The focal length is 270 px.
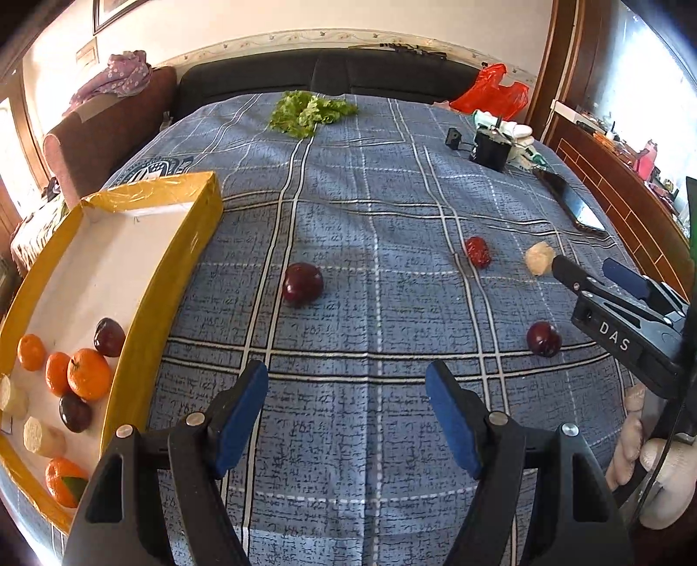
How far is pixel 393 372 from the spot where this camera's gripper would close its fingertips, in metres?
0.039

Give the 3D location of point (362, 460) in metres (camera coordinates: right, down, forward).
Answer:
(0.008, 0.089, 0.123)

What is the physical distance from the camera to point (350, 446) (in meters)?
0.128

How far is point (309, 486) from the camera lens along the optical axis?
0.368ft

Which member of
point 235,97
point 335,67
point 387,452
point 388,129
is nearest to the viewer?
point 387,452

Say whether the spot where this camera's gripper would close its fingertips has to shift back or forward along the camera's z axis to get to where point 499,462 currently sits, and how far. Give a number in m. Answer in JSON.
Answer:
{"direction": "back", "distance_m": 0.083}

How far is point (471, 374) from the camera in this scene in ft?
0.506

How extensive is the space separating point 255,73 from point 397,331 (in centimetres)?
151.8

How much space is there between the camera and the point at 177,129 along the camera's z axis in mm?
380

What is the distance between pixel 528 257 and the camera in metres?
0.211

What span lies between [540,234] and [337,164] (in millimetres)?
251

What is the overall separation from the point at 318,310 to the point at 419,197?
0.536 feet

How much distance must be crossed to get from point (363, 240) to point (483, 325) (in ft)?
0.369

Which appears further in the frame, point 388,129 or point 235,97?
point 235,97

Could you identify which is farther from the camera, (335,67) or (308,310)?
(335,67)

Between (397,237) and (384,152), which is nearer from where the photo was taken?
(397,237)

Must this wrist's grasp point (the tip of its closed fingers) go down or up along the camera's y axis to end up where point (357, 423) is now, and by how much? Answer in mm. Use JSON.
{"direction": "down", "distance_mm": 37}

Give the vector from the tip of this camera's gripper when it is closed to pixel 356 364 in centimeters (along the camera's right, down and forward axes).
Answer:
(0.6, 0.8, 2.6)

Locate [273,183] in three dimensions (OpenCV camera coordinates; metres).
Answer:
(-0.077, -0.115, 0.257)

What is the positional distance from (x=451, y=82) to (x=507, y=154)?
1188 millimetres

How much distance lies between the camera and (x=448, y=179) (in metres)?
0.287

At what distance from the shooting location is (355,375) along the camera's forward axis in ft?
0.499

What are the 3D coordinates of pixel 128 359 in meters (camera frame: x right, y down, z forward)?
(-0.120, 0.037, 0.107)

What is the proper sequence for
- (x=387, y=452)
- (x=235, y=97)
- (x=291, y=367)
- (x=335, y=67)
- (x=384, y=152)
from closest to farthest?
(x=387, y=452) < (x=291, y=367) < (x=384, y=152) < (x=235, y=97) < (x=335, y=67)

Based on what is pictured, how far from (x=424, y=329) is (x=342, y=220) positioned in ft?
0.369

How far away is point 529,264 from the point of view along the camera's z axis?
0.689 ft

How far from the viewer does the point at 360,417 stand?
138 mm
